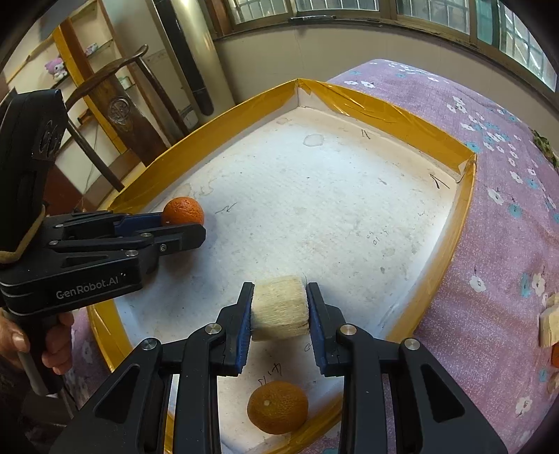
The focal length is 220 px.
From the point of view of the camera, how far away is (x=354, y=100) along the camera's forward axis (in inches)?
7.65

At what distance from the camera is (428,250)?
0.429ft

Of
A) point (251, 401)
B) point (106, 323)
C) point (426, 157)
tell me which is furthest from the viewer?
point (426, 157)

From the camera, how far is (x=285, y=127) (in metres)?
0.228

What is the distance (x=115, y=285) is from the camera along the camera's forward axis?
2.86 inches

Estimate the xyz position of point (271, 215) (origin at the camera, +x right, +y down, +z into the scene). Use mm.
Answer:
(-5, -14, 169)

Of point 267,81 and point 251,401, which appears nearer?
point 251,401

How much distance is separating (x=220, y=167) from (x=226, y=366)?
0.188 m

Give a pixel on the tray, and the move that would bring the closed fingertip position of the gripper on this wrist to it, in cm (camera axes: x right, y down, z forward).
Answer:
[391, 115], offset (11.6, -15.7, 4.5)

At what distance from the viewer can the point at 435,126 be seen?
5.66 inches

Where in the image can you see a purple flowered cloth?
(489, 244)

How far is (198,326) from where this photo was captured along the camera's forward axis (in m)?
0.132

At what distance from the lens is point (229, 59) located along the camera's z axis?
1318 mm

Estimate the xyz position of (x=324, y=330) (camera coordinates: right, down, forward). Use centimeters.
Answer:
(1.9, 3.9, 7.9)

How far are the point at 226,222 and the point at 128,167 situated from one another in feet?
5.037

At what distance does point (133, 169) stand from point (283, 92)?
139.8cm

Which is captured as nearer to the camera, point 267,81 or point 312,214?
point 312,214

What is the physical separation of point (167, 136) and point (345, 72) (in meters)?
1.716

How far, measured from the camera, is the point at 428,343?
9.9 cm
